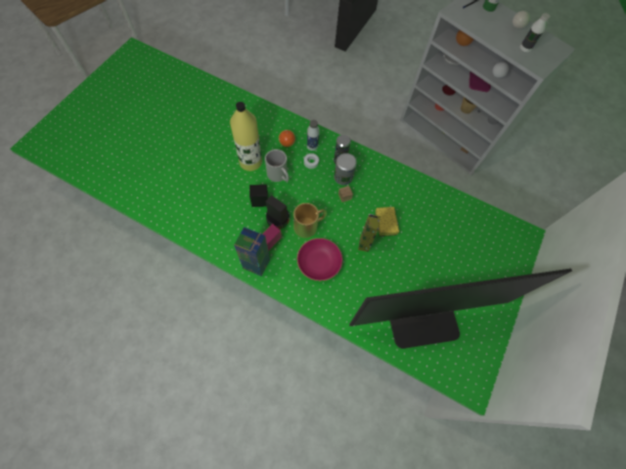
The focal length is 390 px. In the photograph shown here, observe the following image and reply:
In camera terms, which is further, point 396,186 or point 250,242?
point 396,186

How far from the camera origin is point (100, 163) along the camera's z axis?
149.8cm

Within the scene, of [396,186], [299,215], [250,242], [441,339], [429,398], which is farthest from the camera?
[429,398]

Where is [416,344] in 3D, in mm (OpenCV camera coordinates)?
(332, 355, 1258)

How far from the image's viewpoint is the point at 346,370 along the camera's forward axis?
180.2 centimetres

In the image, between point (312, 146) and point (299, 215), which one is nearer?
point (299, 215)

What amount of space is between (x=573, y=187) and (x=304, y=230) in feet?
5.937

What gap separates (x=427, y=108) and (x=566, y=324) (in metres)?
1.570

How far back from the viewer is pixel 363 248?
4.506ft

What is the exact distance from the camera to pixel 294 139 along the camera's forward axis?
5.047ft

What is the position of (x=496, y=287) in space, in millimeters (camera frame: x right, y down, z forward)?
(468, 136, 996)

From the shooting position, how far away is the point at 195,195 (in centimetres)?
145.7

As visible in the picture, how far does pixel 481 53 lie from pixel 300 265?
4.532 feet

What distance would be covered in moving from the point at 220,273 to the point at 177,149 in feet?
2.254

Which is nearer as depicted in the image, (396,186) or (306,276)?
(306,276)

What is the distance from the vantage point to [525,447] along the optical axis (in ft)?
5.580

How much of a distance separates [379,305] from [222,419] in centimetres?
111.2

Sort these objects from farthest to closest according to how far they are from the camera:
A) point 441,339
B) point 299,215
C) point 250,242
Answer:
point 299,215 > point 441,339 > point 250,242

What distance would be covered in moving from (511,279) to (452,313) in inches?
15.53

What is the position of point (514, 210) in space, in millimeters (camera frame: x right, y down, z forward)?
(1129, -134, 2182)

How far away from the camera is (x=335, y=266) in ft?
4.435

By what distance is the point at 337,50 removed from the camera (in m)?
2.633

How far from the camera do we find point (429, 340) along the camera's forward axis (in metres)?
1.265
